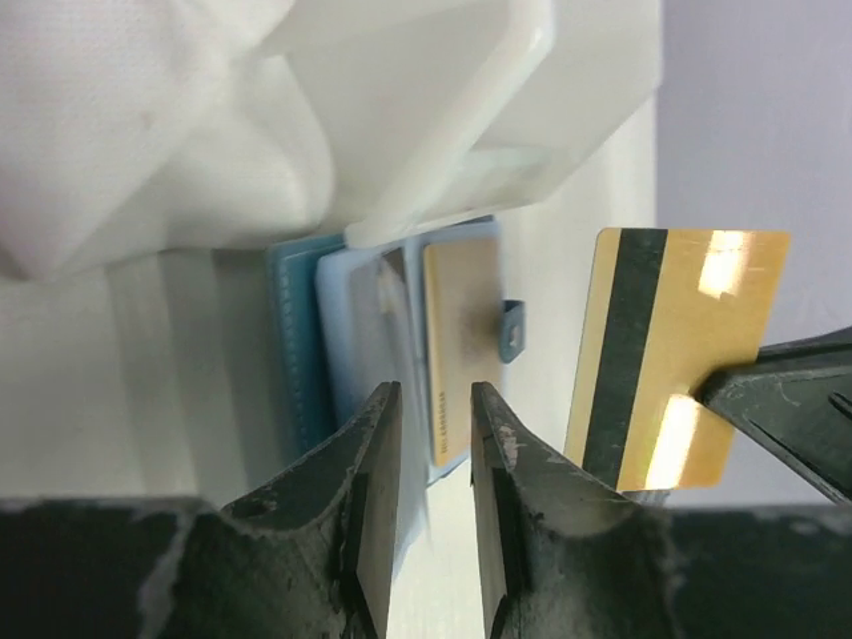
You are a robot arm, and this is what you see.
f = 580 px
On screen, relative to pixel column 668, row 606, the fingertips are higher.
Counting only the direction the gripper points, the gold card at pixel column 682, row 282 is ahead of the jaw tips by 2.4 cm.
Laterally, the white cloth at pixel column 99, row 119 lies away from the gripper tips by 6.0 cm left.
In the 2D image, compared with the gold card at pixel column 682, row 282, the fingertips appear lower.
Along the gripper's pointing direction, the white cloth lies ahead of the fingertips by 1.3 cm.
